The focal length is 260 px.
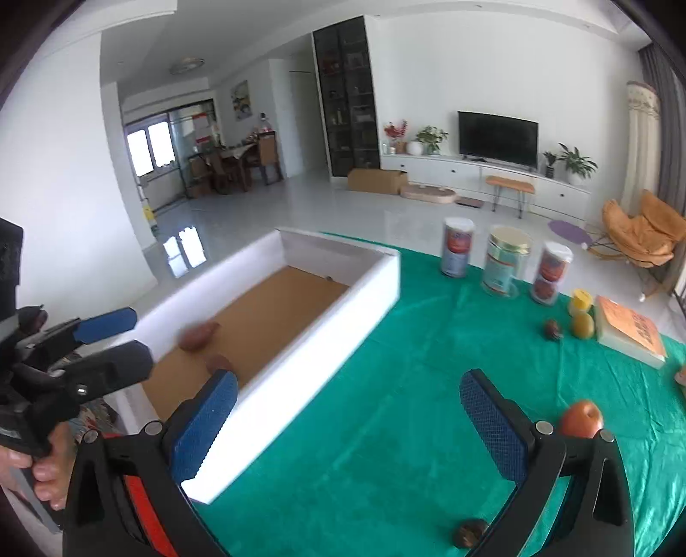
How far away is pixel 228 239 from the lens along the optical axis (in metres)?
2.361

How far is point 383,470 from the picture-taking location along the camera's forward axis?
257 mm

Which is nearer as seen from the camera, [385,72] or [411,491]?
[411,491]

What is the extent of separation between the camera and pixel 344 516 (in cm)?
21.4

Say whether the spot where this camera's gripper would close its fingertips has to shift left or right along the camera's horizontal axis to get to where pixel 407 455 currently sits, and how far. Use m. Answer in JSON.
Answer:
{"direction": "right", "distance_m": 0.070}

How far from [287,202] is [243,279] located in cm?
283.5

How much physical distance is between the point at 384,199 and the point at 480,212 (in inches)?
42.01

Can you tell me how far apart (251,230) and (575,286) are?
2852mm

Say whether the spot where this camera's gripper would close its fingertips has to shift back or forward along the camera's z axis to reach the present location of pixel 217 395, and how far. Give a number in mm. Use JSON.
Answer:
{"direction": "back", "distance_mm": 40}

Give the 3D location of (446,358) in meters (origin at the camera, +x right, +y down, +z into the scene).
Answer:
(0.151, 0.096, 0.376)

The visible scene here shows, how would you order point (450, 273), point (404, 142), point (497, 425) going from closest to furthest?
point (497, 425)
point (450, 273)
point (404, 142)

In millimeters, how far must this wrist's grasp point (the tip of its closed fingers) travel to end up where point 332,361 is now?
238

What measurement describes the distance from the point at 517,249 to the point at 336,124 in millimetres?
3597

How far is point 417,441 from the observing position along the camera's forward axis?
28.1 cm

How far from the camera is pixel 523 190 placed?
205.5 cm

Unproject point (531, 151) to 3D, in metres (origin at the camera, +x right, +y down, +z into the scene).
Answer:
(2.040, -1.603, 2.090)

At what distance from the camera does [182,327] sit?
444 mm

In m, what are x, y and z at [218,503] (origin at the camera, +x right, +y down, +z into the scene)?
(-0.158, 0.254, 0.220)

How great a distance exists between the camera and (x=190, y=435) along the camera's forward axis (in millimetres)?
65

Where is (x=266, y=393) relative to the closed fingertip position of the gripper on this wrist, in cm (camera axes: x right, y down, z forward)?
(-8.9, 7.0, 13.7)

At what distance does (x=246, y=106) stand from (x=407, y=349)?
198.09 inches

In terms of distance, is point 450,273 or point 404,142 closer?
point 450,273

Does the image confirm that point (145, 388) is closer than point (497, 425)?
No

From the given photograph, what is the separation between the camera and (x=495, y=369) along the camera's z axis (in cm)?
34.4

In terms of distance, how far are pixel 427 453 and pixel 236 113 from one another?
213.94 inches

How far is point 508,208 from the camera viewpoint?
96.25 inches

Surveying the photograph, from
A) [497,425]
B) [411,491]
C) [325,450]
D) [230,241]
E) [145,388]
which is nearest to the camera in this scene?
[497,425]
